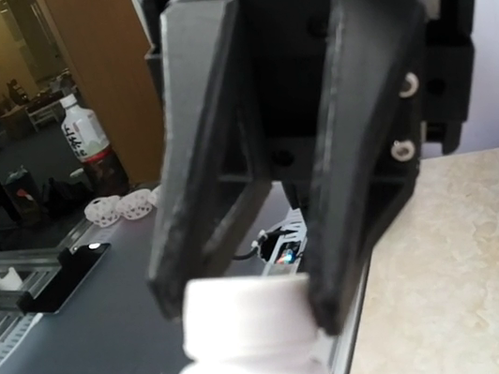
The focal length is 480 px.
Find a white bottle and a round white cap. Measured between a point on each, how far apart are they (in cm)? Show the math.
White bottle: pixel (249, 326), depth ≈ 7.5 cm
Round white cap: pixel (68, 101), depth ≈ 89.6 cm
Gap in the image plane ≈ 38.3 cm
Depth gap = 89.6 - 7.5 = 82.1 cm
Straight-line distance = √(gap in the image plane² + depth gap²) = √(38.3² + 82.1²) = 90.6 cm
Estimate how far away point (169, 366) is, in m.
0.49
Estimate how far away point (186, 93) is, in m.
0.10
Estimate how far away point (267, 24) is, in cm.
12.4
